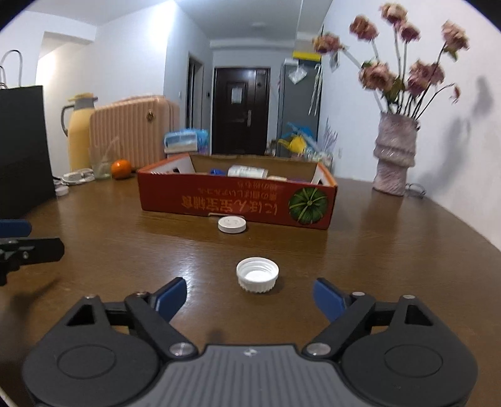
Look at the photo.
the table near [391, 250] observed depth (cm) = 30
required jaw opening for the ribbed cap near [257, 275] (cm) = 4
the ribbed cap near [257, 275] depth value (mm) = 223
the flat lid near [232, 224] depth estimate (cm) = 33
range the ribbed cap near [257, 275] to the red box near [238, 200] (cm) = 15
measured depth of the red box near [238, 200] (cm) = 35
